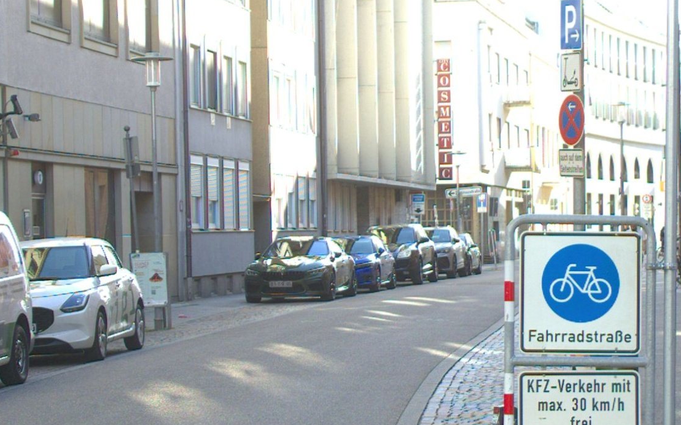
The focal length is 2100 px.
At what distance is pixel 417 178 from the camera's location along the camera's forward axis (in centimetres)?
7277

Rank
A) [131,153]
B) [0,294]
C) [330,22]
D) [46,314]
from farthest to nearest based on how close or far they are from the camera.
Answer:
[330,22] → [131,153] → [46,314] → [0,294]

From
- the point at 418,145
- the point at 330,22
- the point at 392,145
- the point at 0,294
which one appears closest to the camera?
the point at 0,294

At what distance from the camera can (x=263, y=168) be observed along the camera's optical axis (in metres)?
51.2

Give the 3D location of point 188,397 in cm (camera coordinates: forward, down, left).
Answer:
(1886, 165, 137)

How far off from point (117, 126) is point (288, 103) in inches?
621

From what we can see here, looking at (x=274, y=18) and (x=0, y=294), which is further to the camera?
(x=274, y=18)

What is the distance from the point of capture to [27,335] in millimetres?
20798

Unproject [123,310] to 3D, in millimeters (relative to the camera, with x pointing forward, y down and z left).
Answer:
(25181, 1171, 2604)

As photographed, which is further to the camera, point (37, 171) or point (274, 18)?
point (274, 18)

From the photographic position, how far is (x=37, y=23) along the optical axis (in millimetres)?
34646

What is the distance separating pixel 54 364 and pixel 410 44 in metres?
48.7

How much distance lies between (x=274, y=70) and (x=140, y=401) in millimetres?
36551

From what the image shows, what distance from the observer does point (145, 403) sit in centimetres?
1834

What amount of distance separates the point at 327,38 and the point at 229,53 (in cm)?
1177

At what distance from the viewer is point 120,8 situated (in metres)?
40.4

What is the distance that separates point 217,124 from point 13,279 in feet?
86.2

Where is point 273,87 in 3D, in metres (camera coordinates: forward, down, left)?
(54.47, -3.21, 1.73)

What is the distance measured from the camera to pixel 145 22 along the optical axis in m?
41.1

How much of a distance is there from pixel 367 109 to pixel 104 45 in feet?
90.1

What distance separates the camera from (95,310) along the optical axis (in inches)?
963

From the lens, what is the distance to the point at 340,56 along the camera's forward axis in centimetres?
6155

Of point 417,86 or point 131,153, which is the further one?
point 417,86
